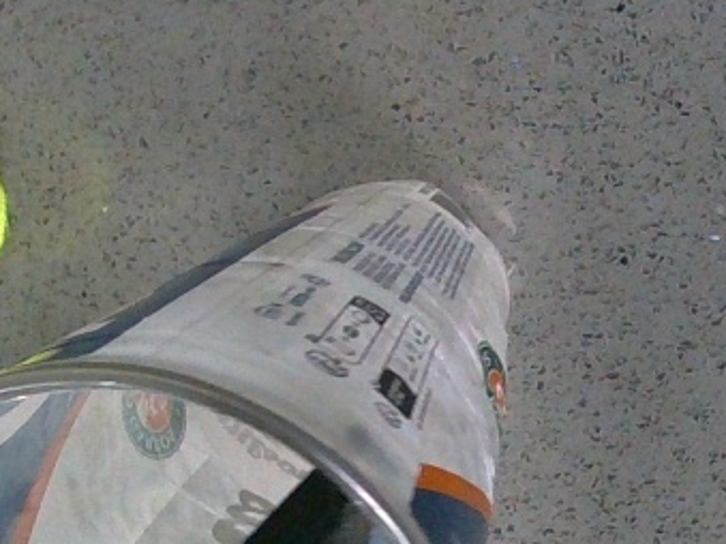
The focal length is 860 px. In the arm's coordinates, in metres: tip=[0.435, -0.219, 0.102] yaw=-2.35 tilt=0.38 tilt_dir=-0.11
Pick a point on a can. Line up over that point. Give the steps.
Can: pixel (328, 341)
Spot straight below the gripper: (638, 234)
Error right in the image: about -0.030 m
Error up in the image: about 0.013 m (as if seen from straight overhead; perspective puts the point's pixel below the landing spot)
Image right, in the arm's axes = (cos(yaw), sin(yaw)) = (cos(-2.35), sin(-2.35)) = (-0.703, -0.711)
Image up, in the arm's axes = (-sin(yaw), cos(yaw)) = (0.711, -0.703)
Move = error right * image right + error up * image up = -0.030 * (-0.703, -0.711) + 0.013 * (0.711, -0.703) = (0.030, 0.012) m
New position = tip + move = (0.435, -0.219) + (0.030, 0.012) = (0.465, -0.207) m
Length of the move = sqrt(0.030^2 + 0.012^2) = 0.032 m
Already lined up (within 0.02 m)? 0.032 >= 0.02, so no
